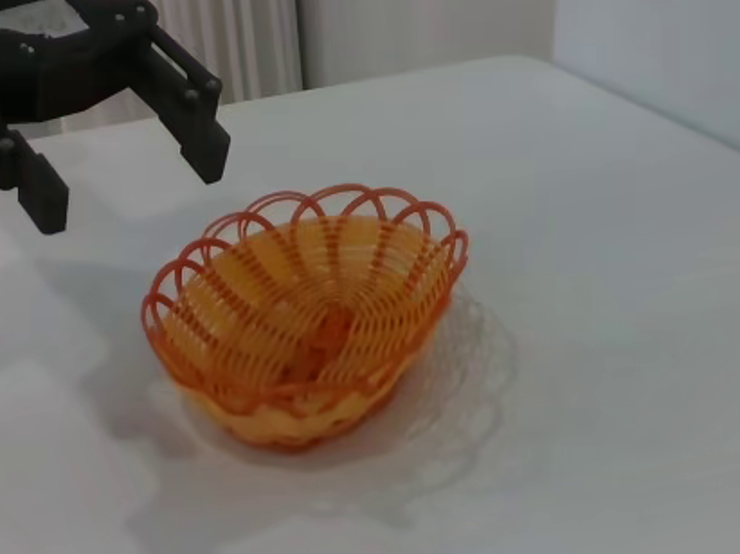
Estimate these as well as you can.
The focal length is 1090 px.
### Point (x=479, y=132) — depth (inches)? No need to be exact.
approx. 29 inches

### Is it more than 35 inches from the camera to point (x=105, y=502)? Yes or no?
no

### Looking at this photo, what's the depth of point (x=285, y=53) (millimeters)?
approx. 1859 millimeters

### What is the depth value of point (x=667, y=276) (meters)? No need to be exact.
approx. 0.55 meters

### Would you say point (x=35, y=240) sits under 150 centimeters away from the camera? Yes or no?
yes

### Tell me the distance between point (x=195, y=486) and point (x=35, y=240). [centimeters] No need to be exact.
approx. 26 centimeters

